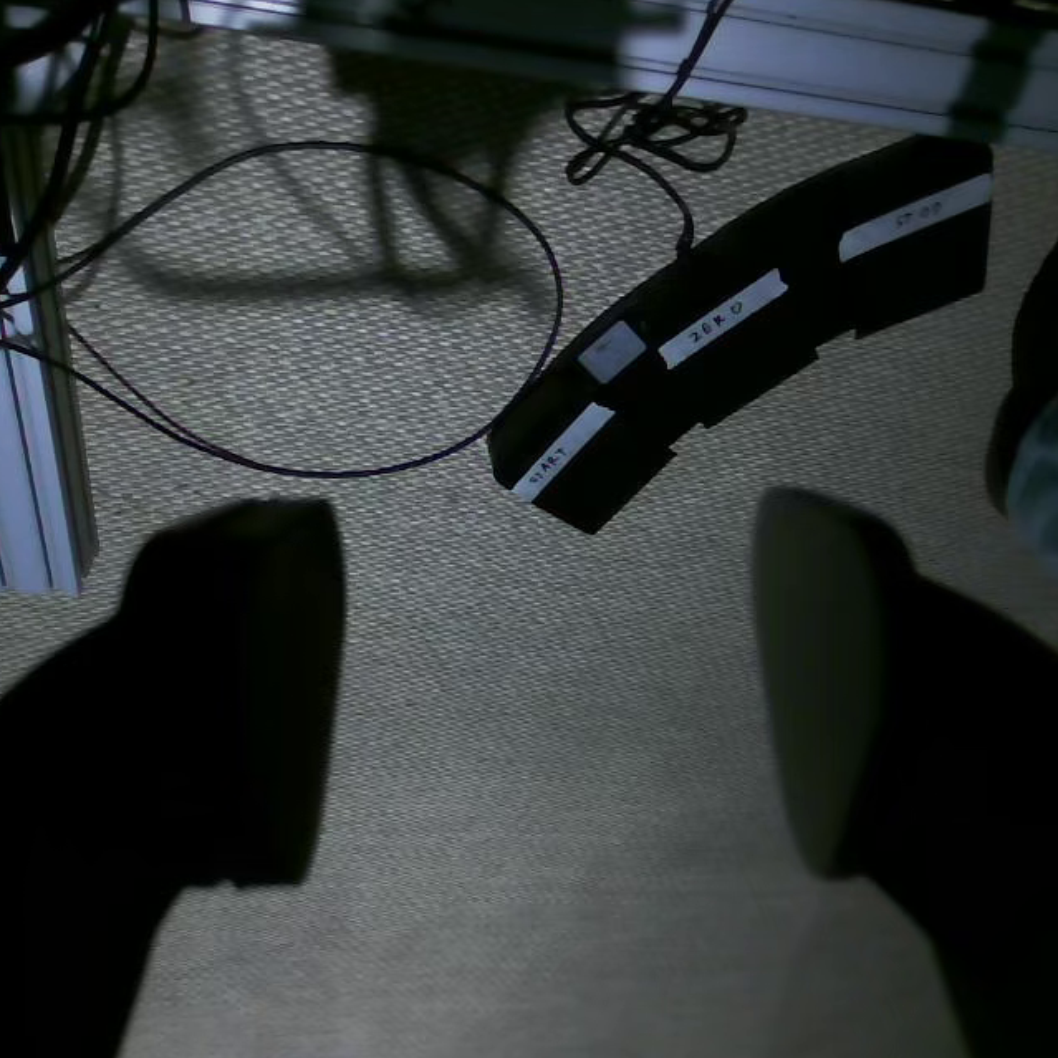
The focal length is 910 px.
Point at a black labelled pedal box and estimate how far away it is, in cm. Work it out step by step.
Pixel: (749, 327)
Edge pixels: (497, 480), (992, 168)
Apparent size = √((992 - 497)² + (480 - 168)²) = 585 px
Actual size ≈ 43.2 cm
Distance = focal length · actual size / apparent size = 910 · 43.2 / 585 = 67.2 cm
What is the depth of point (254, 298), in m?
0.693
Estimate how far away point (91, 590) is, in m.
0.829
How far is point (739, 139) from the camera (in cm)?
67.1
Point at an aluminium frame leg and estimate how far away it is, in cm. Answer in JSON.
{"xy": [10, 426], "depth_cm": 64.3}
